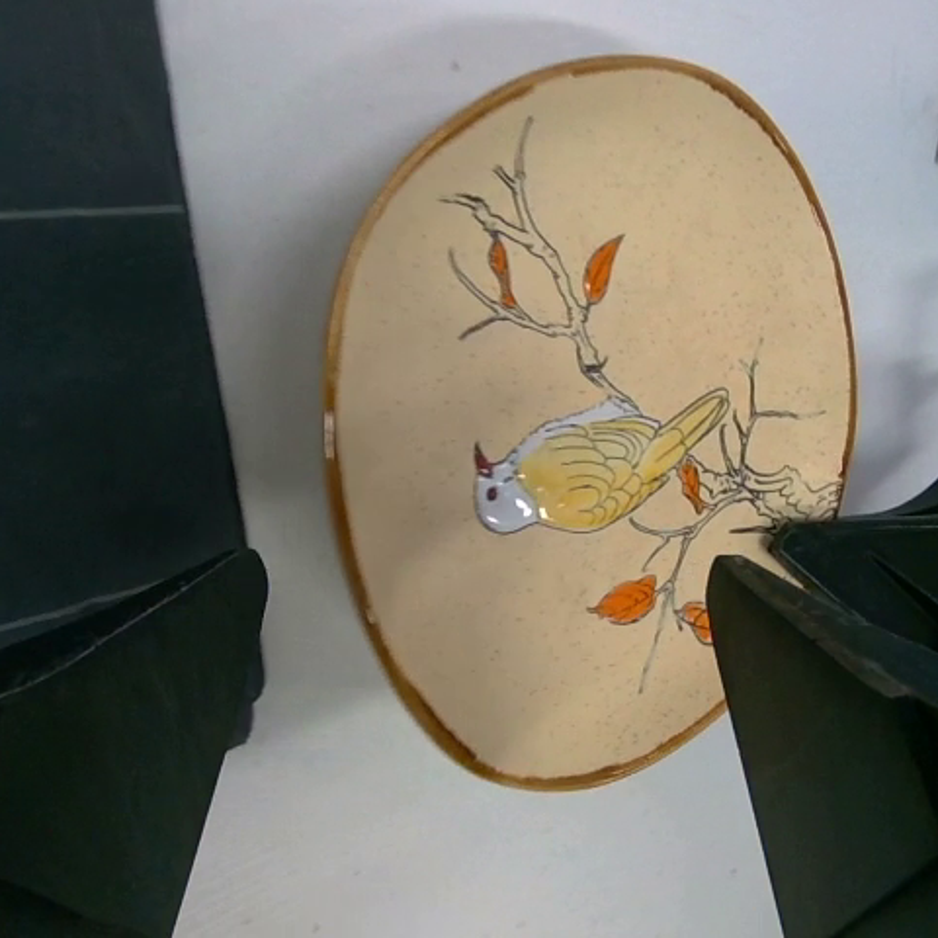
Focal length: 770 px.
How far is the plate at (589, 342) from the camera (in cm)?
20.0
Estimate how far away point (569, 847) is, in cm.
31.0
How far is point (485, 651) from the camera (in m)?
0.18
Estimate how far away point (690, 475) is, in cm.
23.3
